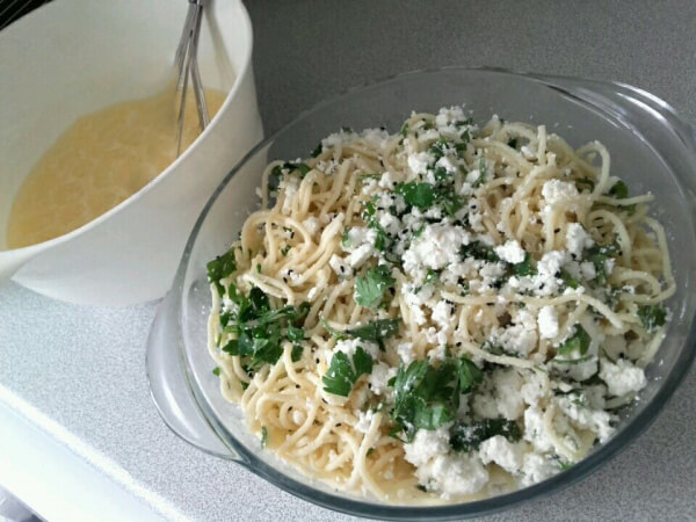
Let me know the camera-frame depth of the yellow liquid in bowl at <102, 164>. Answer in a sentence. The camera is 0.593 m from the yellow liquid in bowl at <102, 164>.
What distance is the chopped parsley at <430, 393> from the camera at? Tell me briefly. About 0.466 m from the camera.
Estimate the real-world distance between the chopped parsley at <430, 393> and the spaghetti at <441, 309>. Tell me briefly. Approximately 0.042 m.
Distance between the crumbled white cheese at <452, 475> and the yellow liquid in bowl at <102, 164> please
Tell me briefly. I get 0.270 m.
